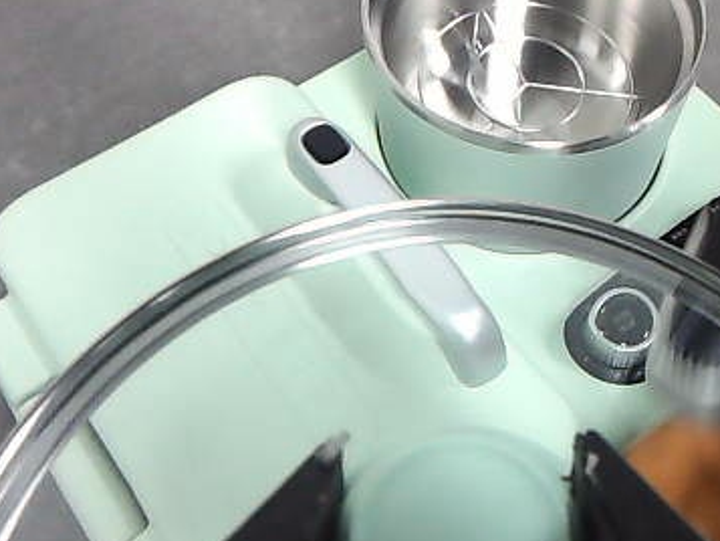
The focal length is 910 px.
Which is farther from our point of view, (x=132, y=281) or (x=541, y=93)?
(x=541, y=93)

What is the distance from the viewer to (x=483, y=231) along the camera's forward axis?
0.174 metres

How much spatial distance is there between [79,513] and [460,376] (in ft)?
0.545

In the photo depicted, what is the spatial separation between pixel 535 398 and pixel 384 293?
0.081 metres

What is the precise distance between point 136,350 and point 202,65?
450 mm

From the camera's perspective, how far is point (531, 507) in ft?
0.351

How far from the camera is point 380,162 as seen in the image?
18.53 inches

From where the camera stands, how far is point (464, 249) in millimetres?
452

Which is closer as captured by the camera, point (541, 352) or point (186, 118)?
point (541, 352)

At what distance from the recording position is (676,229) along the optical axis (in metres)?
0.444

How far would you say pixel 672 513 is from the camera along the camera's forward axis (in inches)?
3.74

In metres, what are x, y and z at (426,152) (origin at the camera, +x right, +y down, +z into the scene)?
(0.030, -0.053, 0.408)

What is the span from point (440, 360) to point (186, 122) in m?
0.178

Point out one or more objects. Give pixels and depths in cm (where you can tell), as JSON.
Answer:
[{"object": "silver handle", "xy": [402, 259]}, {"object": "glass lid", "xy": [202, 350]}, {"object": "pot", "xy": [535, 47], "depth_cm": 46.5}]

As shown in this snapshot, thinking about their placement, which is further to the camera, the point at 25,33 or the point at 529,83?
the point at 25,33

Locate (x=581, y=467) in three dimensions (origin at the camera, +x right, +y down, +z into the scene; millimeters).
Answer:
(27, 24, 108)

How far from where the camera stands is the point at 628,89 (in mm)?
439

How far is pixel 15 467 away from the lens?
15.4 cm
